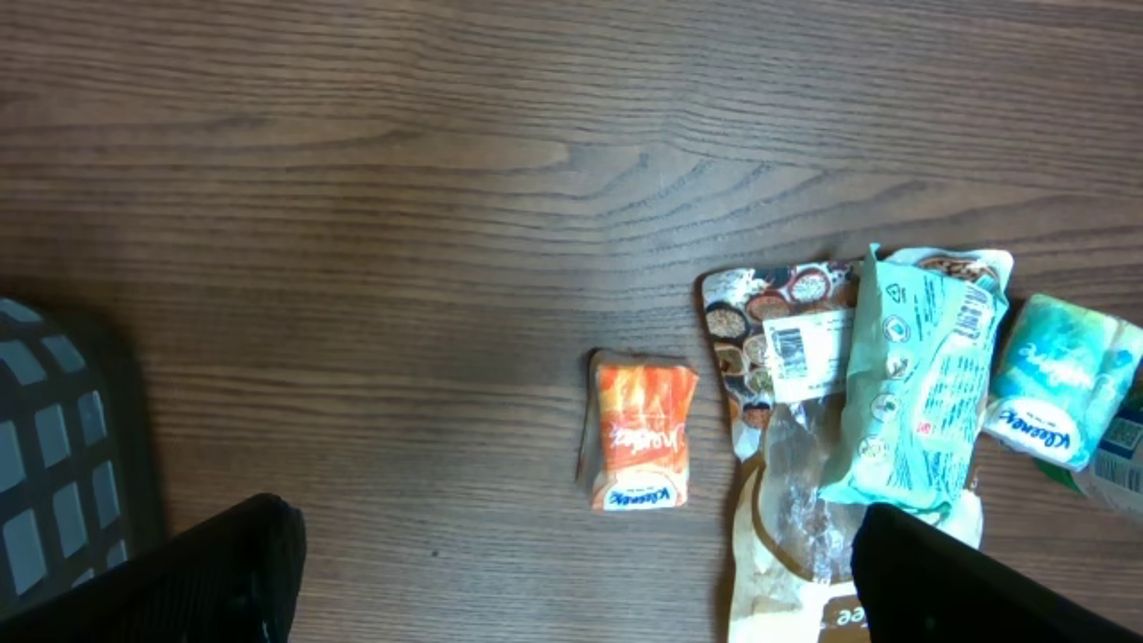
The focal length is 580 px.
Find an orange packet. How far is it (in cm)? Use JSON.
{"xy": [645, 431], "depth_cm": 27.4}
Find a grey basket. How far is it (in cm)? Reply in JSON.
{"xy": [52, 445], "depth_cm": 21.2}
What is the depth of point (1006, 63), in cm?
29.3
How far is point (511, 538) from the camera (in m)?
0.312
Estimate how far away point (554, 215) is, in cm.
28.9
